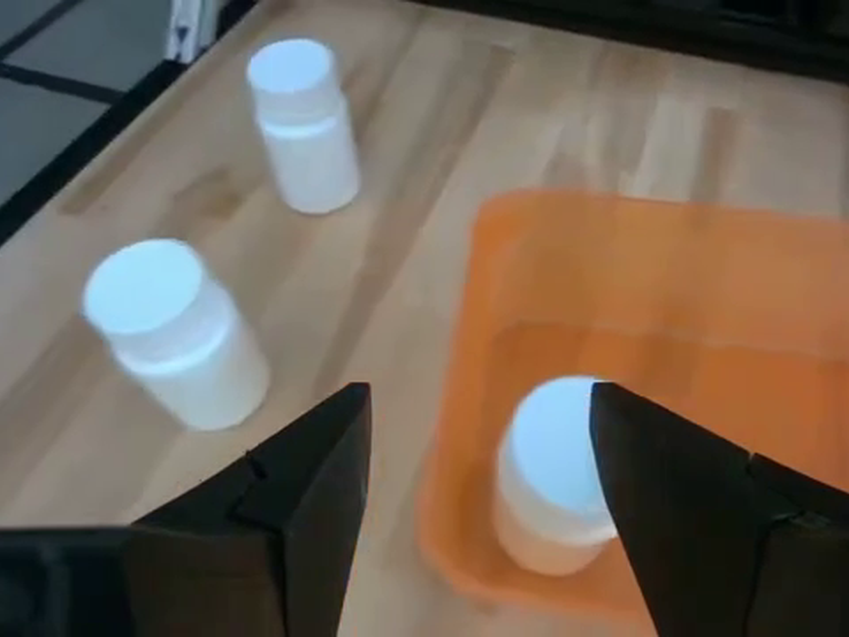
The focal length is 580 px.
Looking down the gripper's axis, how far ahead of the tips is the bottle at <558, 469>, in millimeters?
20
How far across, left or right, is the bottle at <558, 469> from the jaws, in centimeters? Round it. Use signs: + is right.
2
